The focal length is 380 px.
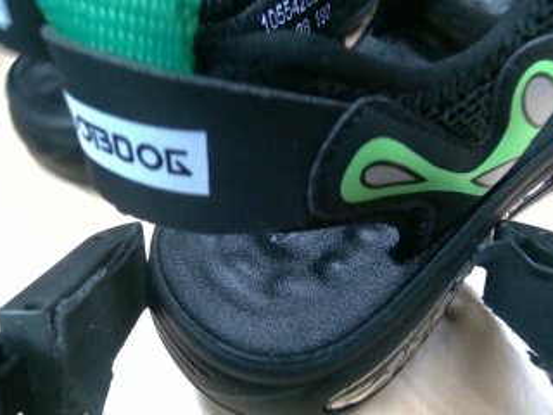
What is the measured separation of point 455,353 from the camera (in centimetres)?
9.5

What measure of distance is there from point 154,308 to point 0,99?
164mm

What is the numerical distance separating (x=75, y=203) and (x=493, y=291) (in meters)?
0.139

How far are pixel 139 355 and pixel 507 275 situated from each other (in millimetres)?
96

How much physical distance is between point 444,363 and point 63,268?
3.56 inches

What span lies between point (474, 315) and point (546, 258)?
3.7cm

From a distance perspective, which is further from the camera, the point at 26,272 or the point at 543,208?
the point at 26,272

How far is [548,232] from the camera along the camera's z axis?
0.074m

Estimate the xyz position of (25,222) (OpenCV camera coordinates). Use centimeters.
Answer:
(-9.4, 0.5, 14.1)

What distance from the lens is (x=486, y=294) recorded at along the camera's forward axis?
0.267 ft

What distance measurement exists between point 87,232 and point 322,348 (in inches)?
4.03

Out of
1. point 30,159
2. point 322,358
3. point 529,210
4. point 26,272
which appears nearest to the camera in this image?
point 322,358

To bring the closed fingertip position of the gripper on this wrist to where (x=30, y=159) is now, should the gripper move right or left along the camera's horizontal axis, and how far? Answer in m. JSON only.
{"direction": "left", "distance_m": 0.113}

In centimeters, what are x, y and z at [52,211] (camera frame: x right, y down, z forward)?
(-8.4, 0.2, 14.1)

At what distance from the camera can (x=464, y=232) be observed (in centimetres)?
7.2

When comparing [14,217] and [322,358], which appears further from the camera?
[14,217]

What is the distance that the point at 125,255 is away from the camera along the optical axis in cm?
7.6

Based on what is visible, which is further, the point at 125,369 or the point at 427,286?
the point at 125,369

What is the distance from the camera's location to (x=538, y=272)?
0.069 metres

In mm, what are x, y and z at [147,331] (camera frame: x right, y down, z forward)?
(-34, 33, 101)

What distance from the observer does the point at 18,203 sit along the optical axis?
5.76 inches

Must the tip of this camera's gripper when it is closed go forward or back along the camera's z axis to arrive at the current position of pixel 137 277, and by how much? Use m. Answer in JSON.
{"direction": "back", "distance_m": 0.032}

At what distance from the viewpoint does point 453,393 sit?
0.299 feet

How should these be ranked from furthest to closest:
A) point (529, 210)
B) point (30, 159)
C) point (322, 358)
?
point (30, 159)
point (529, 210)
point (322, 358)

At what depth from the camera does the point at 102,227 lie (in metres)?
0.134

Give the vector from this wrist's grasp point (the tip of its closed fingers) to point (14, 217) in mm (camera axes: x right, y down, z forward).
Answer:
(-110, -3, 31)

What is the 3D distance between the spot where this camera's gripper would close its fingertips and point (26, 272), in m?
0.099
